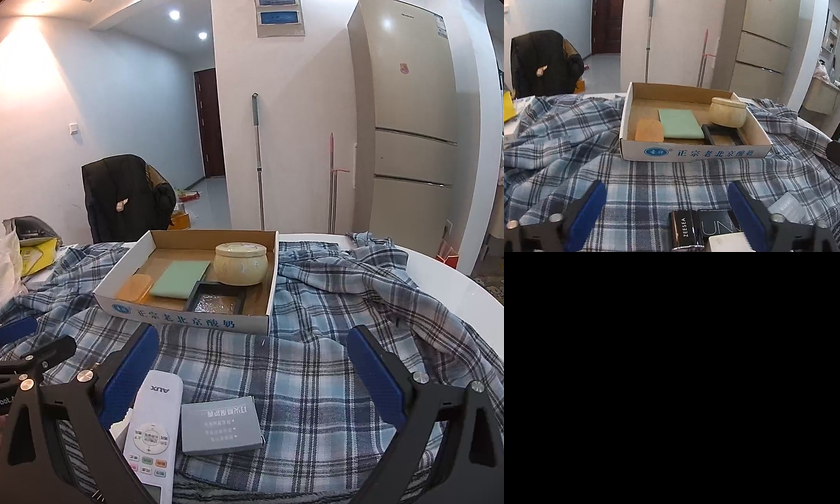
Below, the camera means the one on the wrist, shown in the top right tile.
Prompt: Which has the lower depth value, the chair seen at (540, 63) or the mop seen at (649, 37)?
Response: chair

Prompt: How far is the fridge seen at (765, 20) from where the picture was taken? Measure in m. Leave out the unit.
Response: 0.930

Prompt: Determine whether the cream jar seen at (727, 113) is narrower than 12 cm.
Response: Yes

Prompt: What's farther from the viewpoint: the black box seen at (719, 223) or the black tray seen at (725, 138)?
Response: black tray

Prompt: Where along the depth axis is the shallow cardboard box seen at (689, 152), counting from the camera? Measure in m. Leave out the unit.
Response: 0.232

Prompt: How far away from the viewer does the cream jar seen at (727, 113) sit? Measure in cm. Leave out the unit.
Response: 29.1

